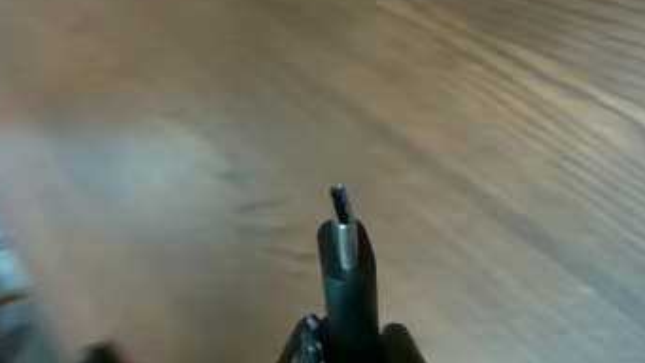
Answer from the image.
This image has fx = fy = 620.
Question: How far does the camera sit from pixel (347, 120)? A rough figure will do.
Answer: The depth is 0.37 metres.

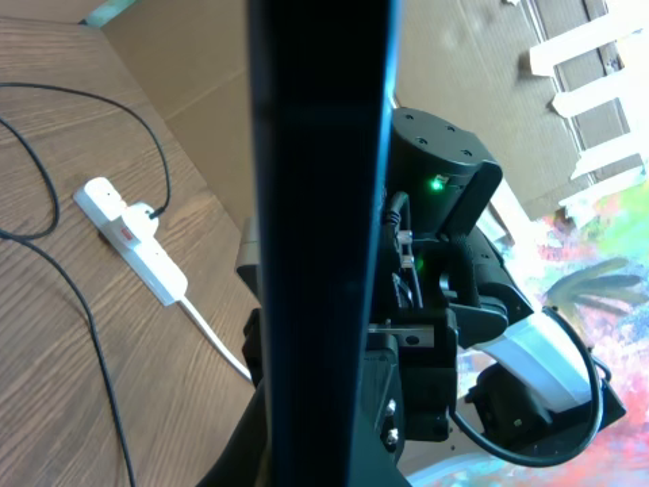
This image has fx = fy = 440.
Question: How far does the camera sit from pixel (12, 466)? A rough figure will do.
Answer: The depth is 0.37 metres.

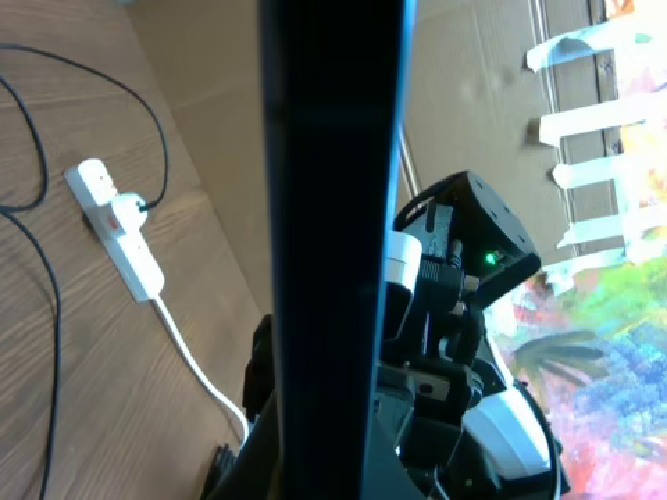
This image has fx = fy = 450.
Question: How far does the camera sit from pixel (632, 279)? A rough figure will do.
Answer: The depth is 1.04 metres.

